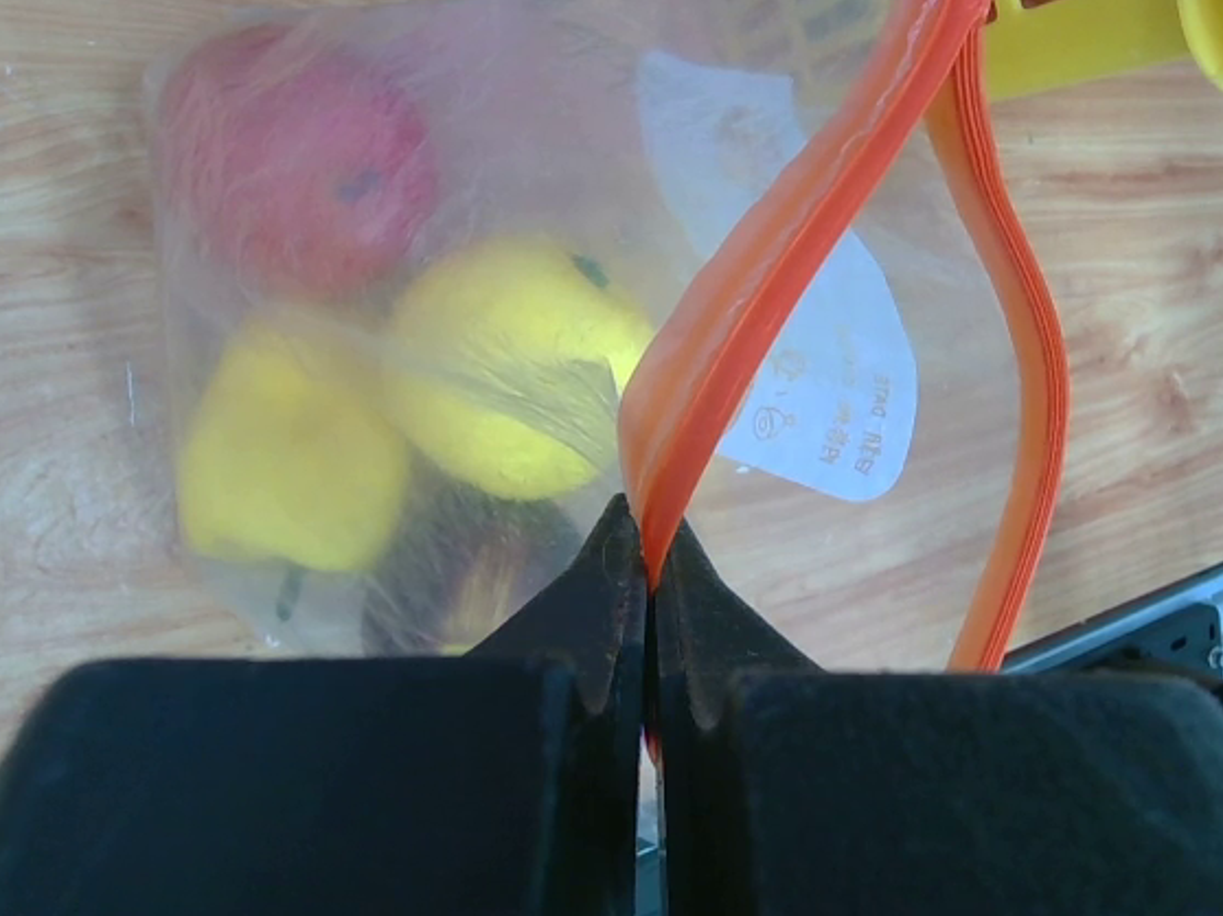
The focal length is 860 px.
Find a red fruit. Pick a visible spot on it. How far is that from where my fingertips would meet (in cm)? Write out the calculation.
Where the fingertips would meet: pixel (649, 526), depth ≈ 14.9 cm
Red fruit: pixel (296, 161), depth ≈ 30.0 cm
Ahead = object depth - fingertip depth = 30.0 - 14.9 = 15.1 cm
Right of the fingertips ≈ -12.5 cm
Down from the fingertips ≈ -11.0 cm
Straight-line distance = sqrt(ahead^2 + right^2 + down^2) = sqrt(15.1^2 + (-12.5)^2 + (-11.0)^2) = 22.5 cm
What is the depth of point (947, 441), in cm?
45.1
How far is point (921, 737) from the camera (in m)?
0.03
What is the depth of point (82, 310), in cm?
27.9
